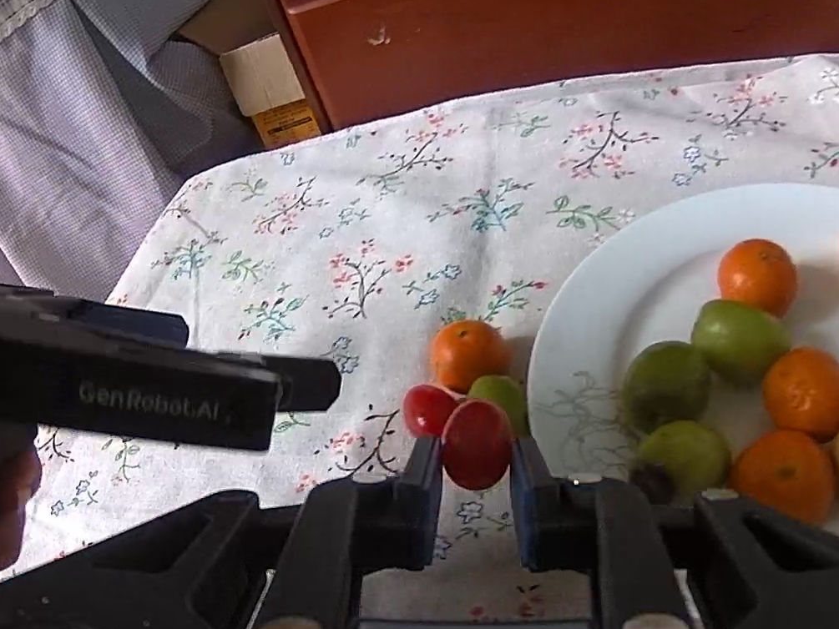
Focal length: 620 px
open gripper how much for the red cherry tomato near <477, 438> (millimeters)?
15 mm.
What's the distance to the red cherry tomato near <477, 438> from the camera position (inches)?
5.3 in.
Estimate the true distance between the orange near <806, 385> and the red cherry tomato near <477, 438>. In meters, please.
0.110 m.
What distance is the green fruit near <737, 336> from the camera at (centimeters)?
19.9 cm.
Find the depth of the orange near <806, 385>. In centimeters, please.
17.2 cm.
